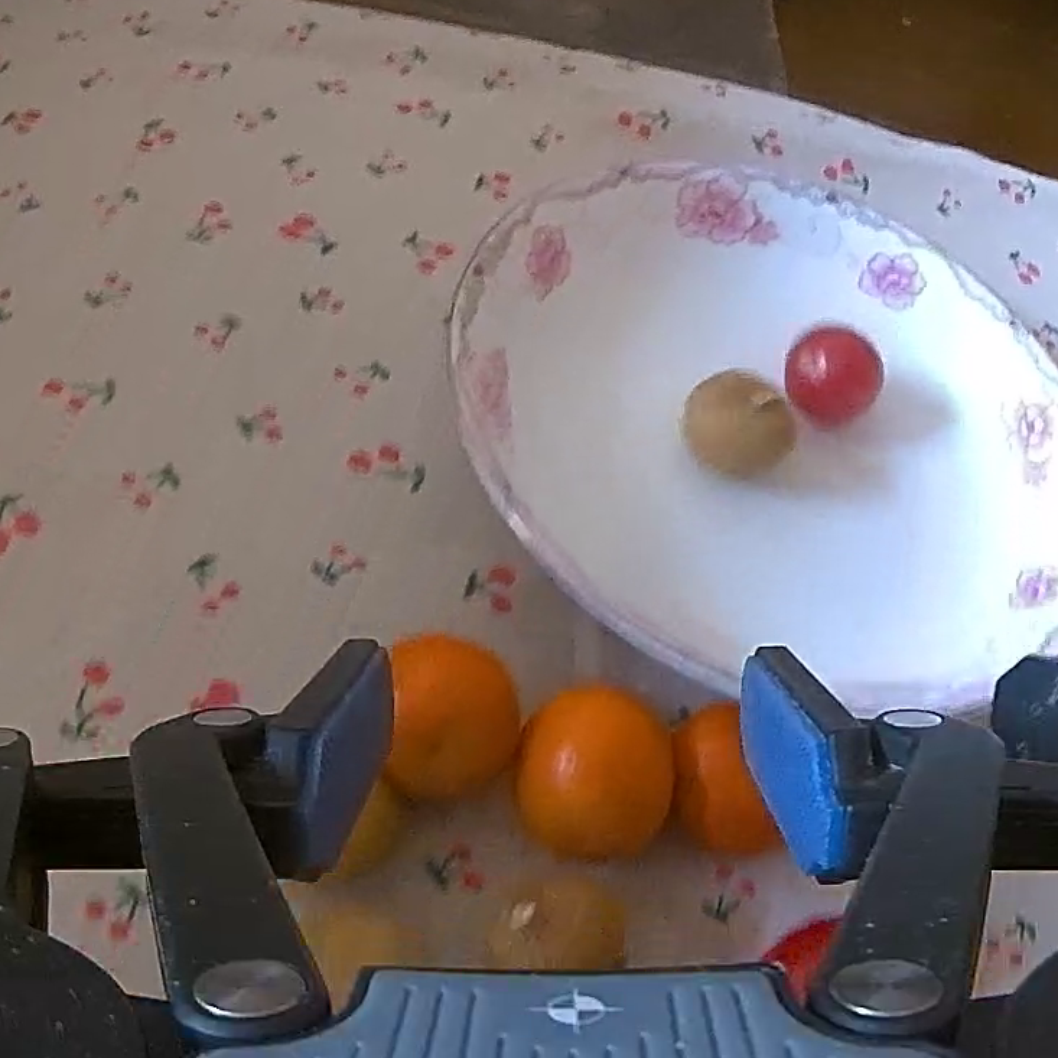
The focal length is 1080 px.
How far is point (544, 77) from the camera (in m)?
0.382
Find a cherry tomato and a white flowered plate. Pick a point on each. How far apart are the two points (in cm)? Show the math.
Cherry tomato: at (830, 365), depth ≈ 28.5 cm
White flowered plate: at (918, 549), depth ≈ 28.0 cm
Difference in the image plane ≈ 5.5 cm
Depth difference = 28.5 - 28.0 = 0.5 cm
Distance = √(difference in the image plane² + depth difference²) = √(5.5² + 0.5²) = 5.5 cm
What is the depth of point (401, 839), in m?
0.205
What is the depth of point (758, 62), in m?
0.436
